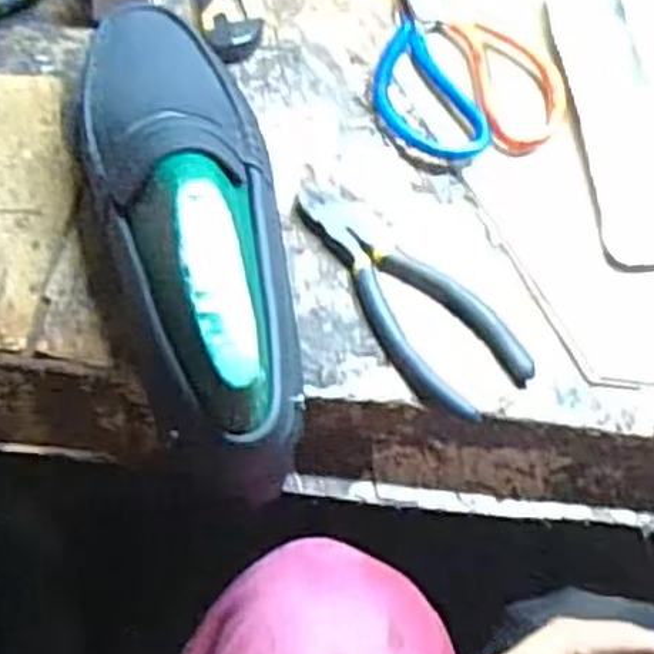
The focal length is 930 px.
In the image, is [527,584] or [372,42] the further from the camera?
[527,584]

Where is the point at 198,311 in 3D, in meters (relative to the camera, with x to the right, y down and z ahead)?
(-0.053, -0.007, 0.380)

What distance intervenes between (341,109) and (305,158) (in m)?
0.04

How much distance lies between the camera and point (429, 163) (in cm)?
53.3

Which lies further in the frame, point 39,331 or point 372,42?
point 372,42

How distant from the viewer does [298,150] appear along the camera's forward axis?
20.84 inches

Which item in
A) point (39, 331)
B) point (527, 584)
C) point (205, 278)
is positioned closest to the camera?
point (205, 278)

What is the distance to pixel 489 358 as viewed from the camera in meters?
0.49

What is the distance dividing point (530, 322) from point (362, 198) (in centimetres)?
11.2

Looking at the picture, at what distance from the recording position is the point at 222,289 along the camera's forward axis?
0.39 m

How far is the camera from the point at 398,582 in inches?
19.04

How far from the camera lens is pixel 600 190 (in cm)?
52.7

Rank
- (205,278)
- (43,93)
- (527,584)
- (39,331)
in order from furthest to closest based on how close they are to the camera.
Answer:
(527,584) → (43,93) → (39,331) → (205,278)

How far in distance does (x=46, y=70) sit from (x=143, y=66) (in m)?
0.09

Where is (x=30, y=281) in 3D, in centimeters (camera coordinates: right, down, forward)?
(-15.4, -2.4, 47.4)

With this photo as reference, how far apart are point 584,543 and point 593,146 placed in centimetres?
30.2

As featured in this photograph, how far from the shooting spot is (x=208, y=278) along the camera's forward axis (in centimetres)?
38.7

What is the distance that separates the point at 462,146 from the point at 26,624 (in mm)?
653

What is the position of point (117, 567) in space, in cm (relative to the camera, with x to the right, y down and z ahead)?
(-21.9, 25.0, 96.7)

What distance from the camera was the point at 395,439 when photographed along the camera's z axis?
0.50m

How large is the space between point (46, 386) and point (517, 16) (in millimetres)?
353

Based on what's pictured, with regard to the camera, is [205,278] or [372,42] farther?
[372,42]

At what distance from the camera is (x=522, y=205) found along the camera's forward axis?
1.722 feet
